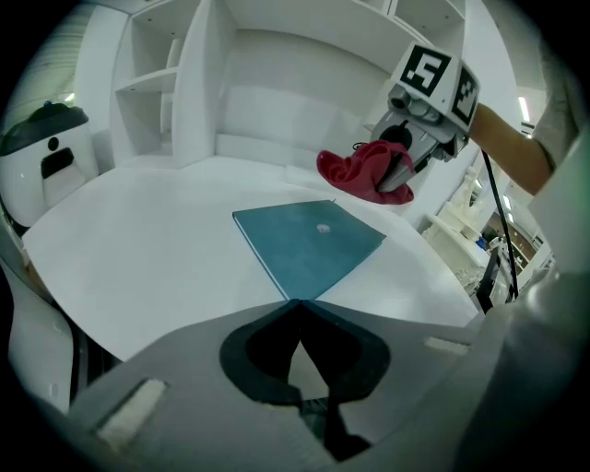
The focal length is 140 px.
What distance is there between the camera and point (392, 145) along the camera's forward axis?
126mm

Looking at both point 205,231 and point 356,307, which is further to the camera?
point 205,231

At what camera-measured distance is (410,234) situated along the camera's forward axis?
322 mm

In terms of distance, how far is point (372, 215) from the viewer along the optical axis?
333 millimetres

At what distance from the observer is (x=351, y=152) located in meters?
0.51

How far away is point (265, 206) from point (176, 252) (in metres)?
0.14

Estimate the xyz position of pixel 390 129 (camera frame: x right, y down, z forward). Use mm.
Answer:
(128, -144, 142)

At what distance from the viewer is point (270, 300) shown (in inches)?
4.27

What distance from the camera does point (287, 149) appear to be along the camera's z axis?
0.48 metres

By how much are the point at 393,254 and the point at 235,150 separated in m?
0.59

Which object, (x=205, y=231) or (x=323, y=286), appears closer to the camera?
(x=323, y=286)

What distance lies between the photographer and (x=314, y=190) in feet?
1.18

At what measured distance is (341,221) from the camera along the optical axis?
0.24 metres

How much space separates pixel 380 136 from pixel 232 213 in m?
0.24

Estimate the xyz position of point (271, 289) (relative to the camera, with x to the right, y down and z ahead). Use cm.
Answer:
(-2.3, 4.9, 11.7)

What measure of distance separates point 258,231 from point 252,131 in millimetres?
492

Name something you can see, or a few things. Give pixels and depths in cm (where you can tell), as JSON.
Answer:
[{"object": "red cloth", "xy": [361, 174], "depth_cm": 14.0}, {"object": "white table", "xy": [137, 249]}, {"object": "blue notebook", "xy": [309, 241], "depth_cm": 17.3}]

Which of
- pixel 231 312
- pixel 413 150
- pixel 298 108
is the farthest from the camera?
pixel 298 108
